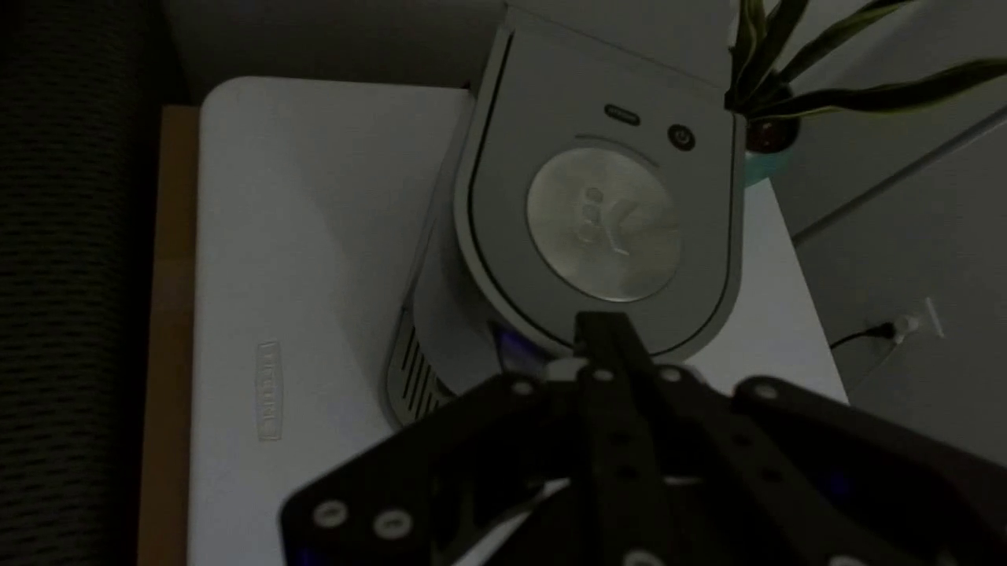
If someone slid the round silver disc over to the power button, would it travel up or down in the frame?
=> up
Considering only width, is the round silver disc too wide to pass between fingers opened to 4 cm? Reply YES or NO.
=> YES
